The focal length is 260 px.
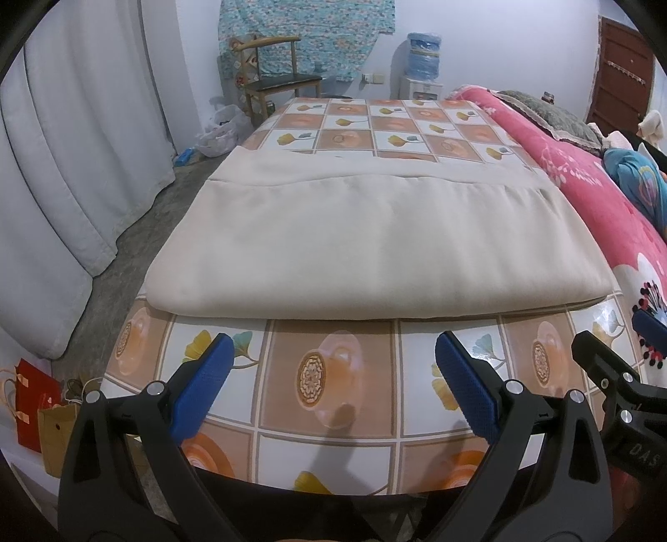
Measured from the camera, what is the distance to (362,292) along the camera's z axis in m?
0.20

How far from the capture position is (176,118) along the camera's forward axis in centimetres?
132.8

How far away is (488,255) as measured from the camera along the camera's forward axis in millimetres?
198

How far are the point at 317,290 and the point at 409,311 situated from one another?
0.07 metres

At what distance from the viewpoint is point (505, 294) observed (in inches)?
7.17

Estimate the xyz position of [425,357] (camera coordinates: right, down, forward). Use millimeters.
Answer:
(70, 71, 183)

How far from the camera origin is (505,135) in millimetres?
458

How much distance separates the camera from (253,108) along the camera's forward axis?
1454 millimetres

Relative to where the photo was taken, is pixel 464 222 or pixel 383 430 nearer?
pixel 383 430

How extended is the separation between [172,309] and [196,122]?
1758mm

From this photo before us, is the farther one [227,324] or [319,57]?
[319,57]

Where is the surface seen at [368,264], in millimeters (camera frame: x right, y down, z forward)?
(26, -1, 208)

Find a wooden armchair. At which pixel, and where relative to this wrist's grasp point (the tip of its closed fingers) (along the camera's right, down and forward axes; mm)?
[274, 79], offset (-397, -1249, 1185)

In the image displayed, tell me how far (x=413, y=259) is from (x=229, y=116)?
1927 mm

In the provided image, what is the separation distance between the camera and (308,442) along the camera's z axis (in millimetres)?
147

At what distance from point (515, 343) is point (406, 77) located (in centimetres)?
205.2

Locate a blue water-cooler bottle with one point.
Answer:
(423,52)

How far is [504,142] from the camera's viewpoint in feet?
1.43

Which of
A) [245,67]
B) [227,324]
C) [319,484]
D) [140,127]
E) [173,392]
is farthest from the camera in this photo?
[245,67]
